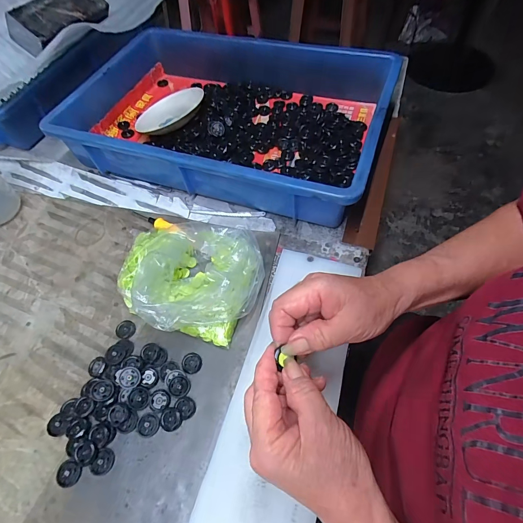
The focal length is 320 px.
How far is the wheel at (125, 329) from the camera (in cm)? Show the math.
Opposite edges: (115, 329), (136, 329)
Real span ~ 2.2 cm
Apparent span = 136 - 115 = 21 px
Distance from the camera = focal length * real span / apparent span = 320 * 2.2 / 21 = 33.5 cm
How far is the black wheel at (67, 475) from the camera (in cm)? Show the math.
Opposite edges: (68, 459), (68, 487)
Real span ~ 2.5 cm
Apparent span = 487 - 459 = 28 px
Distance from the camera = focal length * real span / apparent span = 320 * 2.5 / 28 = 28.6 cm
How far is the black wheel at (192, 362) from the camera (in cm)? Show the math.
Opposite edges: (192, 352), (192, 374)
Real span ~ 2.2 cm
Apparent span = 374 - 352 = 22 px
Distance from the camera = focal length * real span / apparent span = 320 * 2.2 / 22 = 32.0 cm
